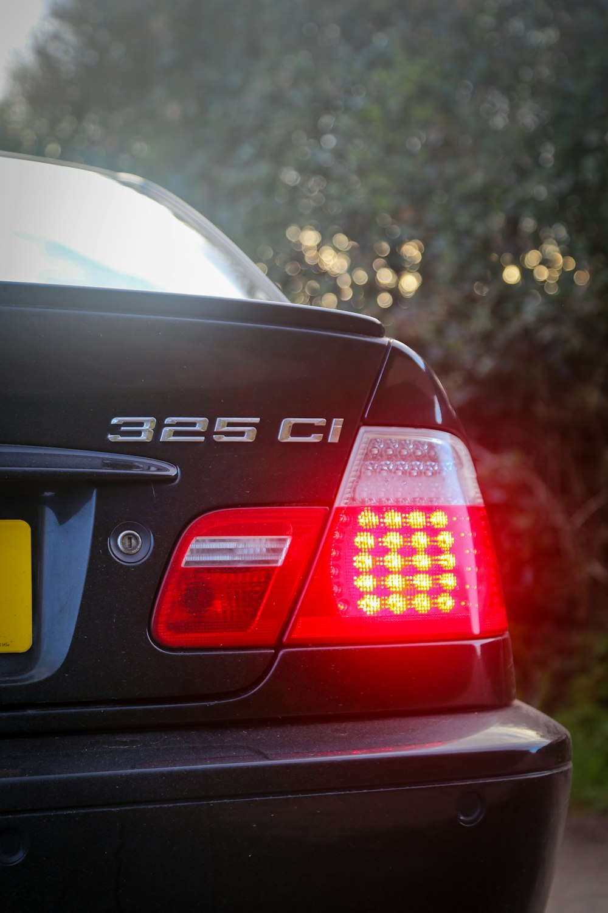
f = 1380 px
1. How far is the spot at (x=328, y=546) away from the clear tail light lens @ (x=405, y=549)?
67mm
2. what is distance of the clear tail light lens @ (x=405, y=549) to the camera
1171mm or so.
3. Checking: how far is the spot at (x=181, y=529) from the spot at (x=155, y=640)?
About 92mm, straight-line.
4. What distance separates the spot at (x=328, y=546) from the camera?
I'd estimate 1159mm.
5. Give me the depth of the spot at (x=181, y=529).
Maybe 1133mm.
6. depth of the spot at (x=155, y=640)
Maybe 1127mm.
